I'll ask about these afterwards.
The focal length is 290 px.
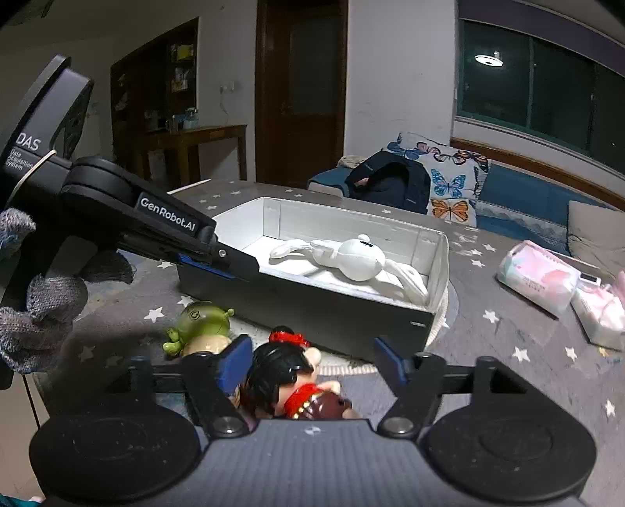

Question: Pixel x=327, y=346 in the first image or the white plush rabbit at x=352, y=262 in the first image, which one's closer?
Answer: Pixel x=327, y=346 in the first image

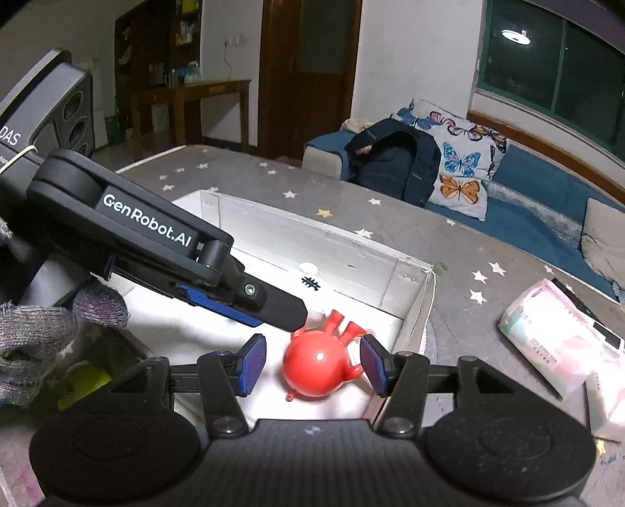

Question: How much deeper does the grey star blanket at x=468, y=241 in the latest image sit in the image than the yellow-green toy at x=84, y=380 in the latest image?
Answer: 27.0 centimeters

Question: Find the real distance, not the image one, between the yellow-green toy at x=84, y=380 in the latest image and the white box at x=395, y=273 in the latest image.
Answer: 27.8 centimeters

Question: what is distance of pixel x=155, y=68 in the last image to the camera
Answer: 293.6 centimeters

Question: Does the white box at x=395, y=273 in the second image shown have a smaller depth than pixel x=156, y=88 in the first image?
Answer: Yes

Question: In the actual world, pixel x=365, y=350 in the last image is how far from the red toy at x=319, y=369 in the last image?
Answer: 7.9 centimeters

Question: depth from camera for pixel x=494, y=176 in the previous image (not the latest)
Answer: 150.9 centimeters

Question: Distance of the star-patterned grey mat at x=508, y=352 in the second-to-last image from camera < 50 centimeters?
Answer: Yes

